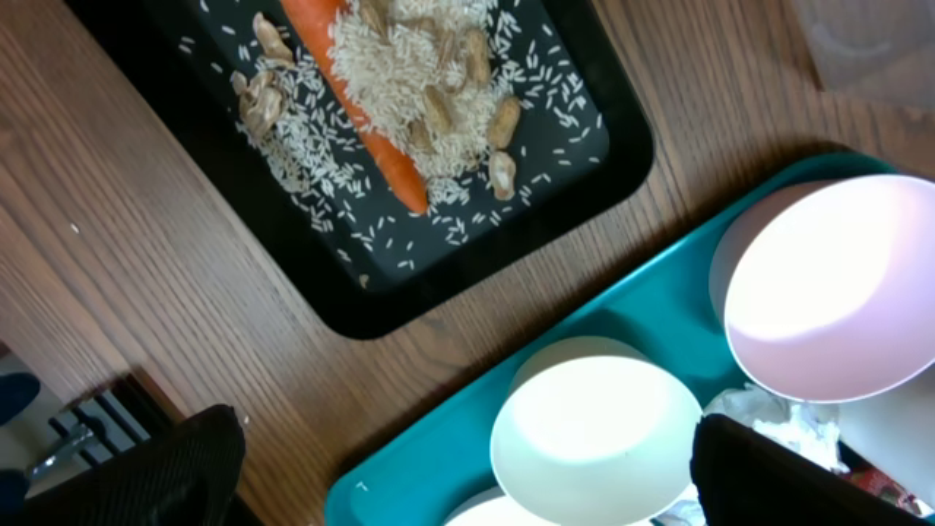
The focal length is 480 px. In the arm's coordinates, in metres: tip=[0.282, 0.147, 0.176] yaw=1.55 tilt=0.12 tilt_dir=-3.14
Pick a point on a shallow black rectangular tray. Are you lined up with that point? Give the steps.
Shallow black rectangular tray: pixel (138, 27)
Going straight down, the gripper lands at: (469, 217)
Offset right in the image ~ -0.162 m
Offset up in the image ~ 0.095 m
Image right, in the arm's axes = (cos(yaw), sin(yaw)) = (cos(1.55), sin(1.55)) = (0.021, 1.000)
Image up, in the arm's axes = (-sin(yaw), cos(yaw)) = (-1.000, 0.021)
Move = offset right * image right + offset up * image up = -0.162 * (0.021, 1.000) + 0.095 * (-1.000, 0.021) = (-0.098, -0.160) m
Target = tip + move = (0.282, 0.147) + (-0.098, -0.160) = (0.184, -0.013) m
Distance to move = sqrt((-0.098)**2 + (-0.160)**2) = 0.188 m
Lined up (within 0.02 m)? 0.188 >= 0.02, so no
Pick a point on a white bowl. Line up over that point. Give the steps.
White bowl: pixel (592, 439)
Going straight down, the gripper lands at: (469, 217)
Offset right in the image ~ 0.082 m
Offset up in the image ~ -0.145 m
Image right, in the arm's axes = (cos(yaw), sin(yaw)) = (cos(1.55), sin(1.55)) = (0.021, 1.000)
Image up, in the arm's axes = (-sin(yaw), cos(yaw)) = (-1.000, 0.021)
Move = offset right * image right + offset up * image up = 0.082 * (0.021, 1.000) + (-0.145) * (-1.000, 0.021) = (0.147, 0.079) m
Target = tip + move = (0.282, 0.147) + (0.147, 0.079) = (0.429, 0.226) m
Distance to move = sqrt(0.147**2 + 0.079**2) = 0.167 m
Already lined up (within 0.02 m)? 0.167 >= 0.02, so no
